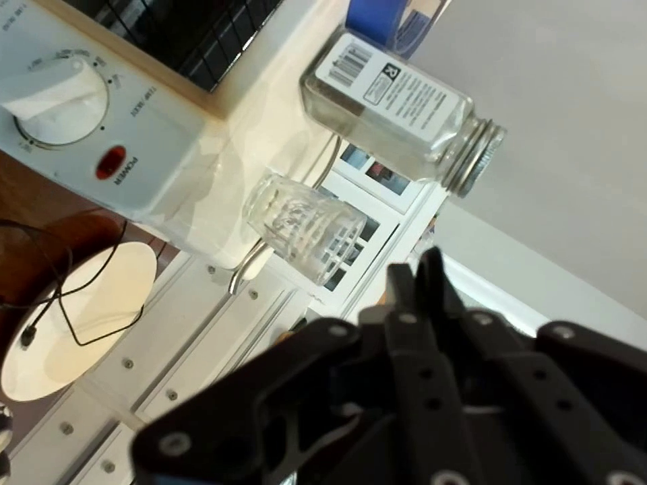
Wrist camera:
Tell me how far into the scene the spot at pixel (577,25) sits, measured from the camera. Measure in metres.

1.636 metres

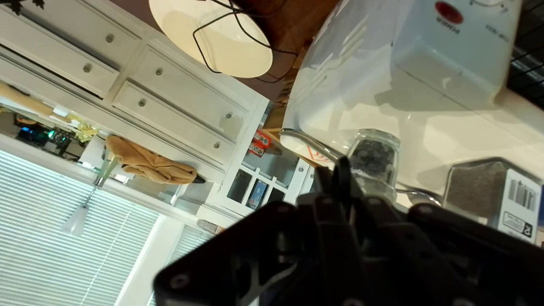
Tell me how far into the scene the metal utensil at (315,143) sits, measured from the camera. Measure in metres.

0.294 metres

